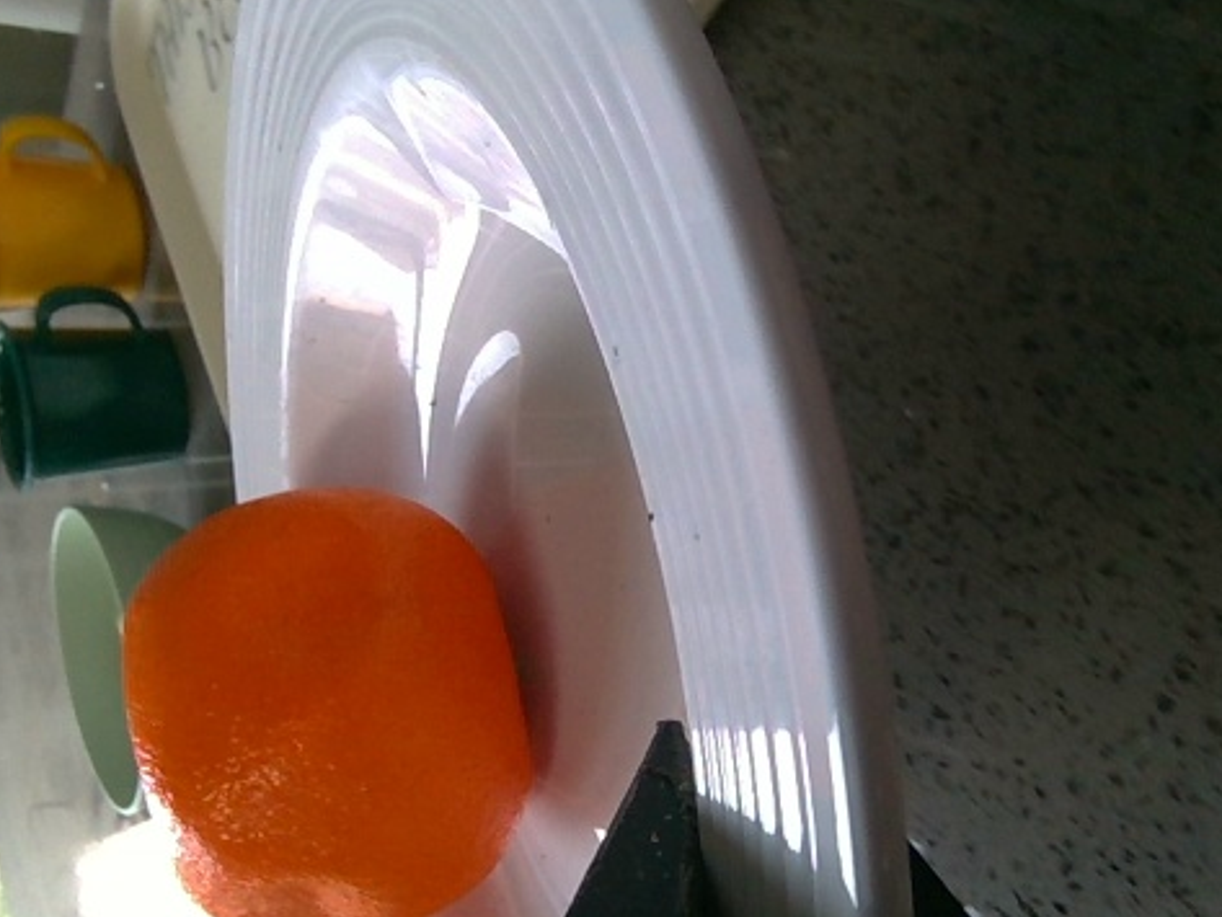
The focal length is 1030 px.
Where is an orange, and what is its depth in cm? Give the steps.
Pixel: (326, 714)
Edge pixels: (136, 758), (515, 674)
Apparent size = √((515 - 136)² + (758 - 674)²) = 388 px
True size ≈ 5.2 cm
Depth = focal length × true size / apparent size = 1030 × 5.2 / 388 = 13.8 cm
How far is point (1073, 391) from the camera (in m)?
0.15
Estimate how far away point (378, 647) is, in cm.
14.0
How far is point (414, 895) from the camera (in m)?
0.15
